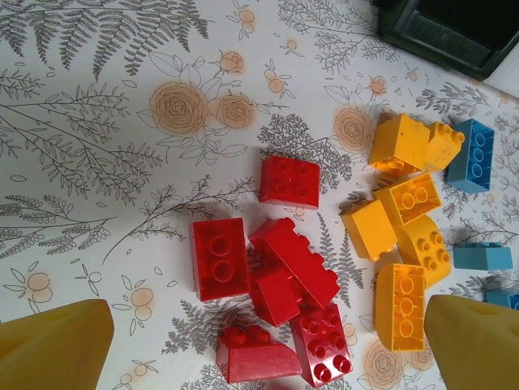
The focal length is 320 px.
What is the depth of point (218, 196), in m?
0.225
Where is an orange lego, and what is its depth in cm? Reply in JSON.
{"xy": [401, 282], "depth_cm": 24.4}
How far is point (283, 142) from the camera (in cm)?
24.9
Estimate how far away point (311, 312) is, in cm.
21.7
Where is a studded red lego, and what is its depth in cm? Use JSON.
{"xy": [290, 180], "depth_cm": 22.5}
